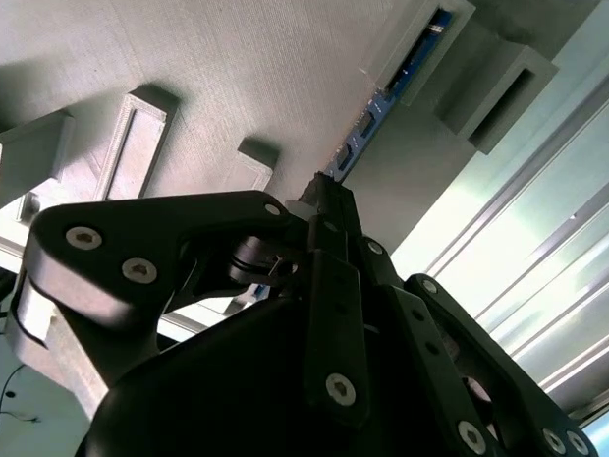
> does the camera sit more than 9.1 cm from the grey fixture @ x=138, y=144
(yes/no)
yes
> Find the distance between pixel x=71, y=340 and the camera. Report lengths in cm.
6.9 cm
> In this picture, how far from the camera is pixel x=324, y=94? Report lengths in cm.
15.6 cm
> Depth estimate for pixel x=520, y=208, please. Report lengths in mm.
186 mm
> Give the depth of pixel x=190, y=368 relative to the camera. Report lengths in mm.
65 mm
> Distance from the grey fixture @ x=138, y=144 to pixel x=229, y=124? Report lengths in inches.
1.5 in
